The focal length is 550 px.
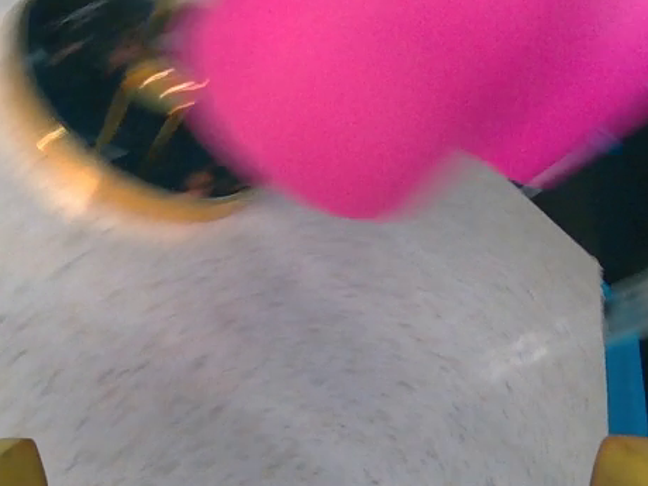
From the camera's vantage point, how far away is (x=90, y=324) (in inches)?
9.27

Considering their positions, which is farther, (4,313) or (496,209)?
(496,209)

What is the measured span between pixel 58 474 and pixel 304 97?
172 mm

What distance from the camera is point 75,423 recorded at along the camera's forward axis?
21.3 centimetres

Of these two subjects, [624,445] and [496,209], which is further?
[496,209]

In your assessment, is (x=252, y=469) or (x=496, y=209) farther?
(x=496, y=209)

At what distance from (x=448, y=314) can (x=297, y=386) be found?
0.143m

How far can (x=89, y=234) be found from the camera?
0.256 m

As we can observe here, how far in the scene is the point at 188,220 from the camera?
0.287m

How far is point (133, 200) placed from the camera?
0.264m

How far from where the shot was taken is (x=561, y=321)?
0.466 m

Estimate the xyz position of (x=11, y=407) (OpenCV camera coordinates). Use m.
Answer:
(-0.118, 0.063, 0.203)

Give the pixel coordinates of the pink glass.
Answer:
(462, 45)

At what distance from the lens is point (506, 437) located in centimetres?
35.5

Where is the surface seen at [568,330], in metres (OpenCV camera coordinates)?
(0.205, 0.074, 0.464)

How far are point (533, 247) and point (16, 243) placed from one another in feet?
1.368

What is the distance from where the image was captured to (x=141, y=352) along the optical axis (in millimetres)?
243

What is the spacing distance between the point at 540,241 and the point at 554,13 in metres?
0.434
